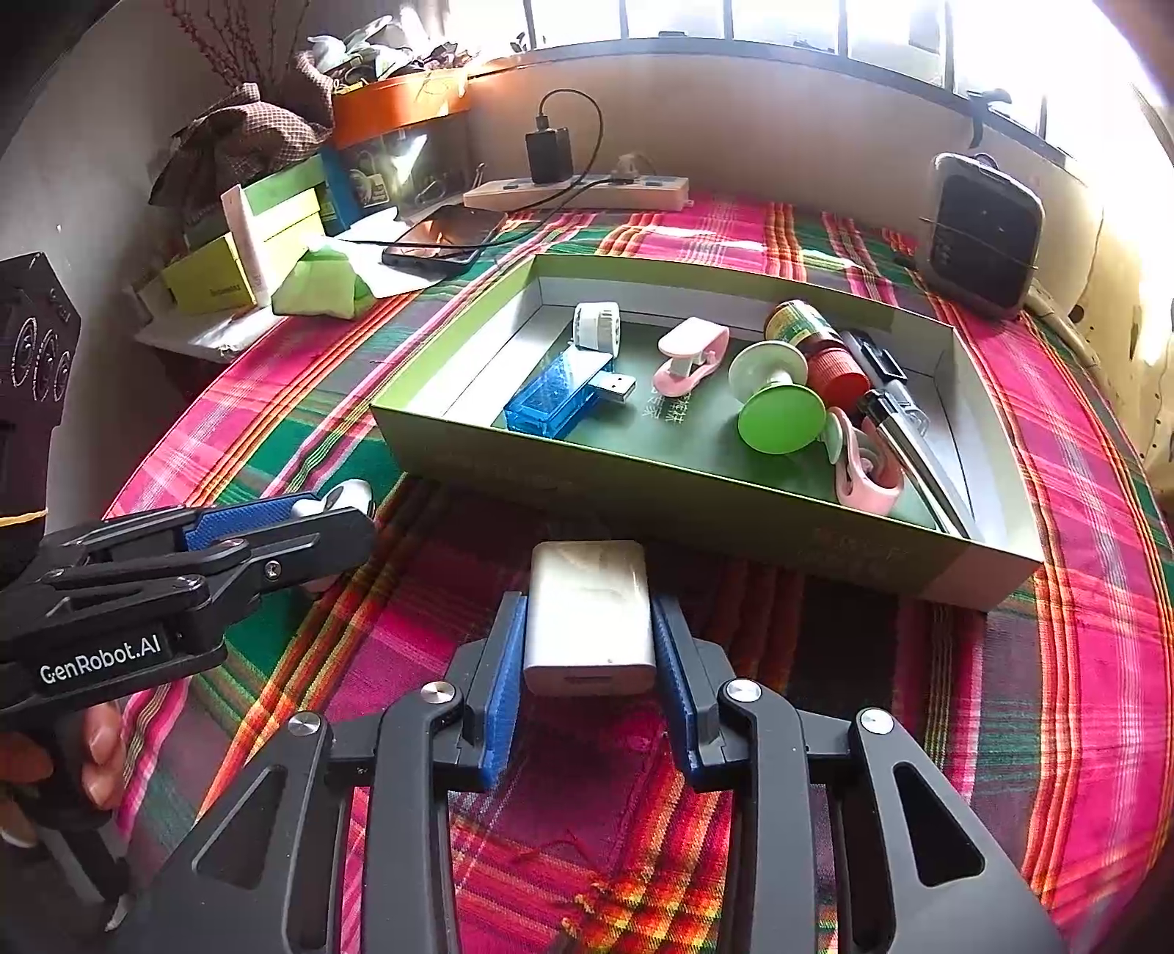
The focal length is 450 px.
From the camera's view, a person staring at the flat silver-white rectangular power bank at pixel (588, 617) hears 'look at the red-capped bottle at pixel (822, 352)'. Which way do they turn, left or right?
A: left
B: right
B
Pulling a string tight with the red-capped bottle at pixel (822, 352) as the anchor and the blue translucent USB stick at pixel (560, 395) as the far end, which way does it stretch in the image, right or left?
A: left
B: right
A
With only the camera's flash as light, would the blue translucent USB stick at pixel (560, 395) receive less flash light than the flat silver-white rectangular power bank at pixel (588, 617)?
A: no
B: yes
B
